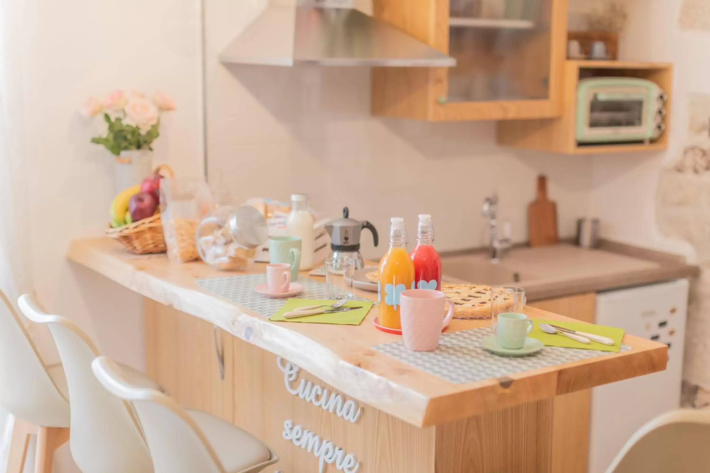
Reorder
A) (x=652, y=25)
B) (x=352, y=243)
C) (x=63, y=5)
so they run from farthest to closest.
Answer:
(x=652, y=25) > (x=63, y=5) > (x=352, y=243)

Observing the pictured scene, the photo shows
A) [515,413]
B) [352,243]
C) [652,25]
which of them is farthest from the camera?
[652,25]

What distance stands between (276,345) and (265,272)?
607mm

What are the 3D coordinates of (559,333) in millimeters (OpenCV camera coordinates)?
(442, 210, 1825)

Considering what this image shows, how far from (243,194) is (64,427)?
113cm

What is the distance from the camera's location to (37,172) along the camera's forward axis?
2.75 m

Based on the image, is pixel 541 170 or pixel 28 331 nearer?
pixel 28 331

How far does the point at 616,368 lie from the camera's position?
1690mm

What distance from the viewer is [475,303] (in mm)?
2002

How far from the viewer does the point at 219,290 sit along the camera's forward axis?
2.19 metres

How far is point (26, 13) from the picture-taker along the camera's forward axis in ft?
8.73

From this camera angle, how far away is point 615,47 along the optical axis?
3.69 m

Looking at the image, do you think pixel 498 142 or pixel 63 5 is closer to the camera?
pixel 63 5

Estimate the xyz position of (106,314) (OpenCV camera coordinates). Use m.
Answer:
(-0.87, 0.27, 2.94)

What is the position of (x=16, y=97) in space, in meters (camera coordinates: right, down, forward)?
(-1.03, -0.42, 2.58)

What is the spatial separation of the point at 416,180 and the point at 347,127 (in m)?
0.39

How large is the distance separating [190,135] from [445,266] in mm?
1183

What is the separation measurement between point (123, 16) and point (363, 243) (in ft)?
4.02

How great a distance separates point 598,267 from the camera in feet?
11.2

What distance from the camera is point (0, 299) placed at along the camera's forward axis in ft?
6.99

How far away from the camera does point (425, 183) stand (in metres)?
3.47

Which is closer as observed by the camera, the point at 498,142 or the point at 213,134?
the point at 213,134

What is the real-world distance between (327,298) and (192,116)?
3.83 ft
